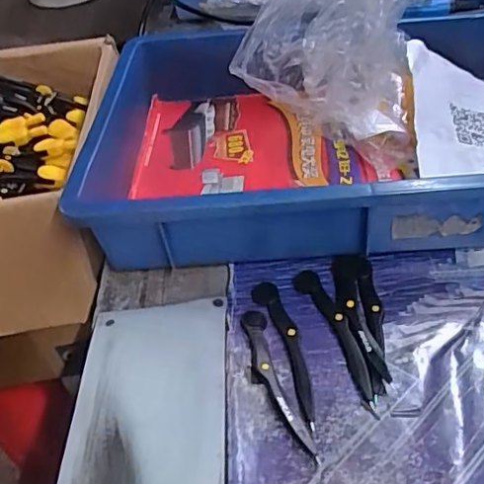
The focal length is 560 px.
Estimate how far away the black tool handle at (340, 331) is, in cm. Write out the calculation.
Edges: (293, 277), (375, 411)
Actual span ≈ 10.7 cm
Span in pixels = √((375 - 293)² + (411 - 277)²) = 157 px
Depth = focal length · actual span / span in pixels = 560 · 10.7 / 157 = 38.2 cm
